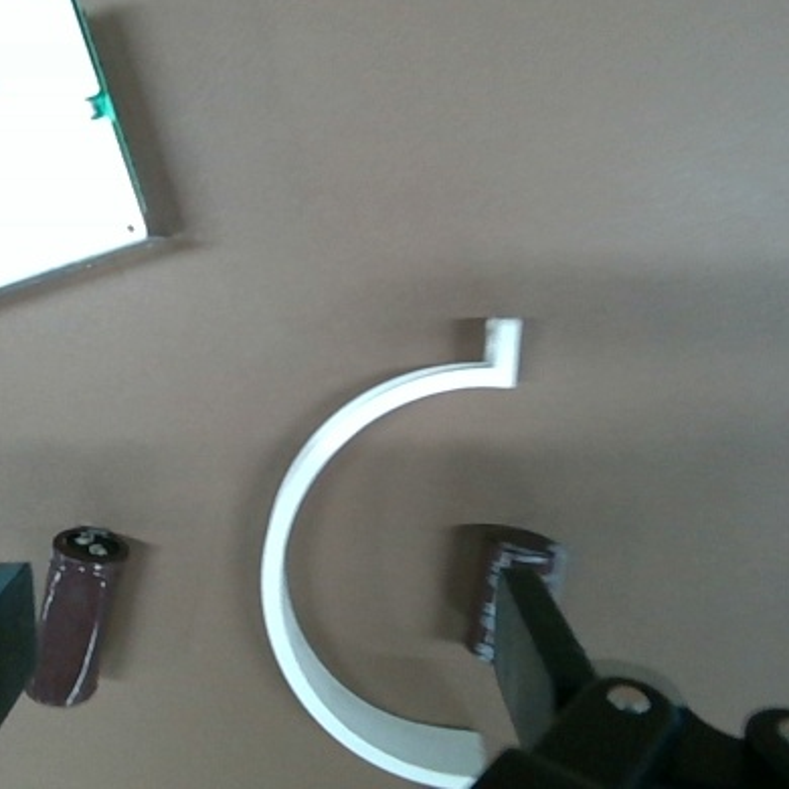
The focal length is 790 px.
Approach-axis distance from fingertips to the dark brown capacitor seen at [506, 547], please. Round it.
0.13 m
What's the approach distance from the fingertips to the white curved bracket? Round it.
0.13 m
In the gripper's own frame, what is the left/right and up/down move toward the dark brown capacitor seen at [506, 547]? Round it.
0.08 m to the right; 0.04 m down
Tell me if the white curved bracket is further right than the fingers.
yep
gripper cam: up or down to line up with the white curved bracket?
down
